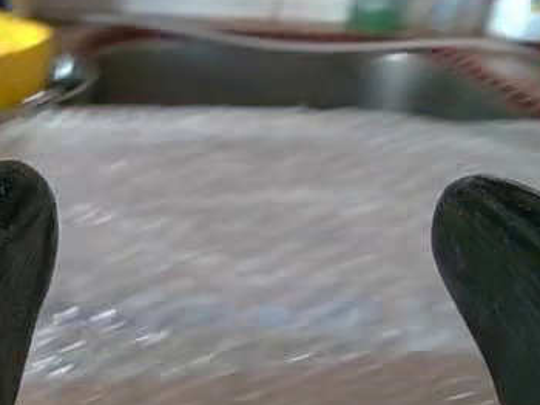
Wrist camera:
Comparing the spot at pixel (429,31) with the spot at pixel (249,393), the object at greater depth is the spot at pixel (429,31).
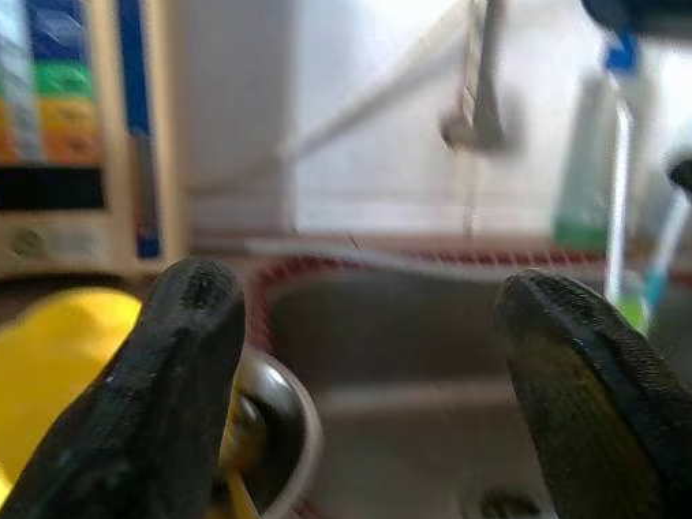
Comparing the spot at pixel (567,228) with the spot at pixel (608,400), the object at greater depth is the spot at pixel (567,228).
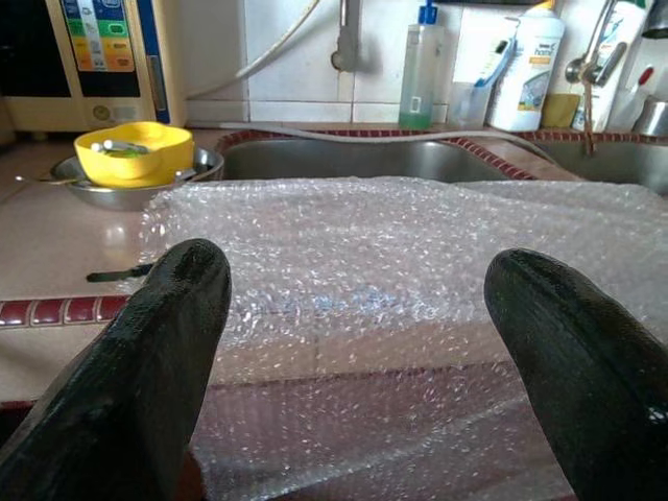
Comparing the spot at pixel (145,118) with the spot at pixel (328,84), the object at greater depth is the spot at pixel (328,84).
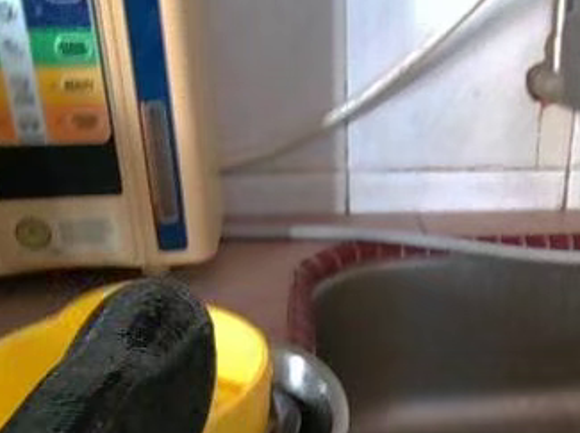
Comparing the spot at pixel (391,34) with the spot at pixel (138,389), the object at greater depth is the spot at pixel (391,34).
